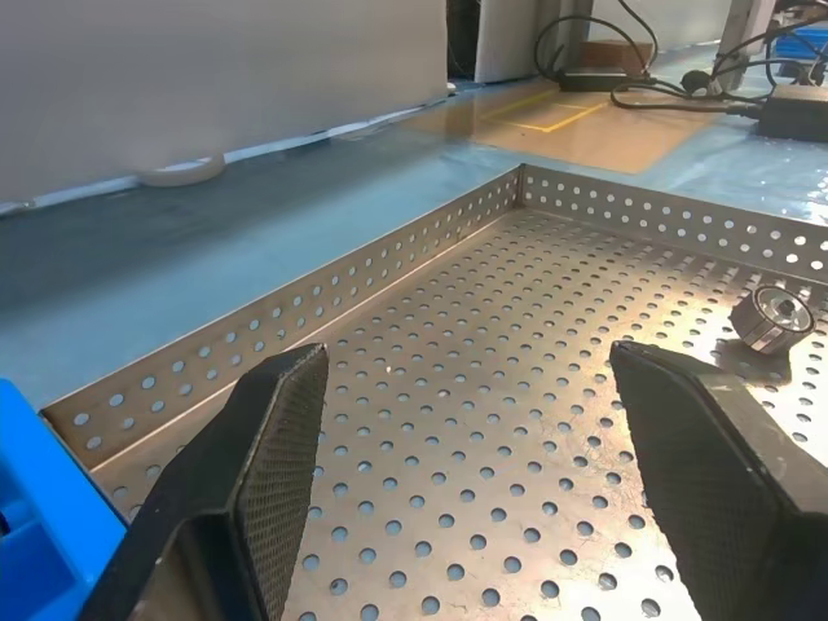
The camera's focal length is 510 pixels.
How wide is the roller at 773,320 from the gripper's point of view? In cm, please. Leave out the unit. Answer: 4
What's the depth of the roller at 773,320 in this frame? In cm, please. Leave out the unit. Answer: 28
